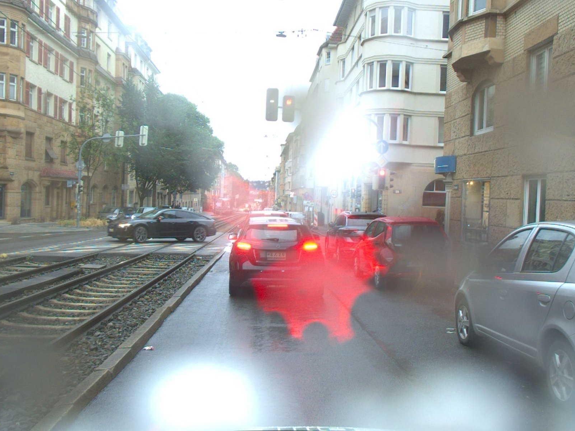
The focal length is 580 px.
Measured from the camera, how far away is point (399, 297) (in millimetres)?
11659

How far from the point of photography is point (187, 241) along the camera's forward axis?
26.9m

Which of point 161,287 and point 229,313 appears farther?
point 161,287

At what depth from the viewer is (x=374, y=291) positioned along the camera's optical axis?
38.6 ft

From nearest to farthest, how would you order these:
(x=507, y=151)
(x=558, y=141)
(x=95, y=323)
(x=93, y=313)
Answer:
(x=95, y=323), (x=93, y=313), (x=558, y=141), (x=507, y=151)

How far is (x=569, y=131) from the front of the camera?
43.6ft

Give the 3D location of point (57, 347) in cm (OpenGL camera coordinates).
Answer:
(-249, -136, -625)

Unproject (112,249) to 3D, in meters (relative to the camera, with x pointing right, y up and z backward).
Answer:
(-6.29, -1.15, -20.79)

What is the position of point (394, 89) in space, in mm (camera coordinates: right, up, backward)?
(6768, 7632, -36847)

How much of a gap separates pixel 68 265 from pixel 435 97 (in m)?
27.9

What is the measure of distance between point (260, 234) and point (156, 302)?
2.13 metres

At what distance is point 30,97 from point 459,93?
30.3 m

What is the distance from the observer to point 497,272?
628 centimetres

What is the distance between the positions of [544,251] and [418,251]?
6240mm

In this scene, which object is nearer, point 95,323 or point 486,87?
point 95,323

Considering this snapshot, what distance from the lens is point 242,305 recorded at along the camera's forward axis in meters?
9.91

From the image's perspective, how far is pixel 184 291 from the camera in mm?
10511

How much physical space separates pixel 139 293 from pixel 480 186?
13.5 metres

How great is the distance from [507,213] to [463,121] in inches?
193

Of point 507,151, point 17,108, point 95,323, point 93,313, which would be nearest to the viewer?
point 95,323

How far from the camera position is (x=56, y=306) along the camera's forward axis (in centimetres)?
977

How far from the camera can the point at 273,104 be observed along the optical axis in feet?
80.6

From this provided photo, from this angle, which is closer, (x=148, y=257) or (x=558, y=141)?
(x=558, y=141)
